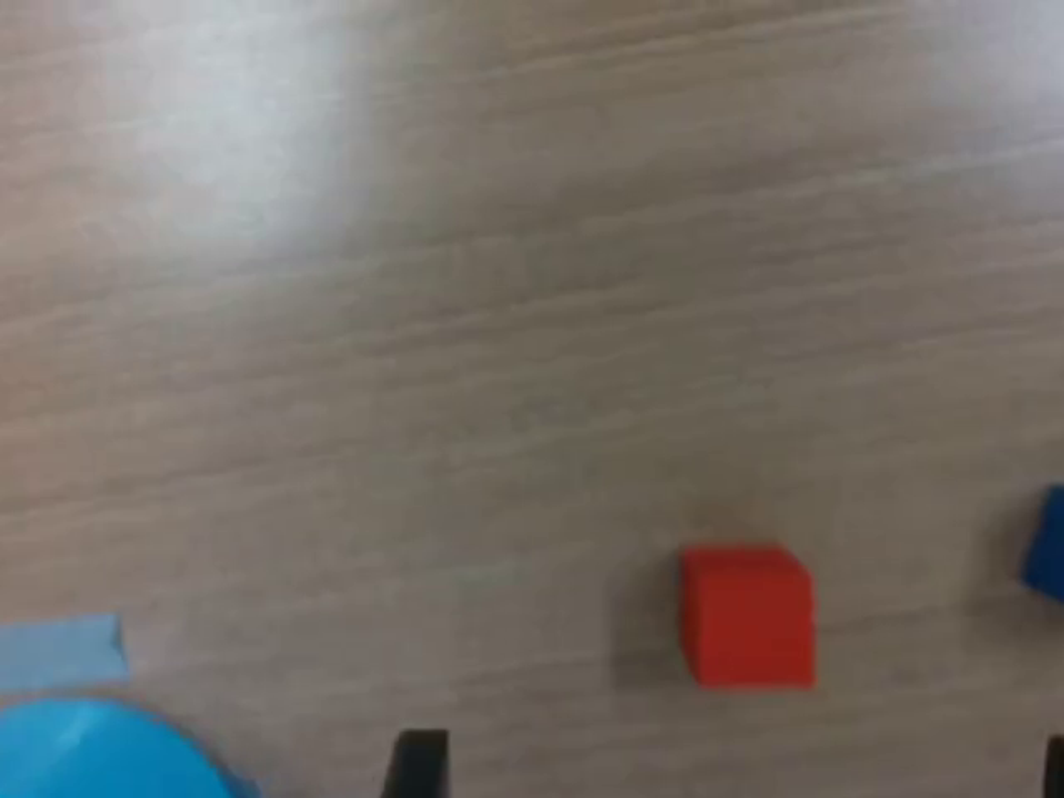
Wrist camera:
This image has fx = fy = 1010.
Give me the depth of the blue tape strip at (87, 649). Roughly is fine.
25 cm
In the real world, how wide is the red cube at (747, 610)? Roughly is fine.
3 cm
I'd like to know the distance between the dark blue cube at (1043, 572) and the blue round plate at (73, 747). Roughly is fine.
23 cm
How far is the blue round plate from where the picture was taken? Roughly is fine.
24 cm
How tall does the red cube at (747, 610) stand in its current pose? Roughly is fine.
3 cm
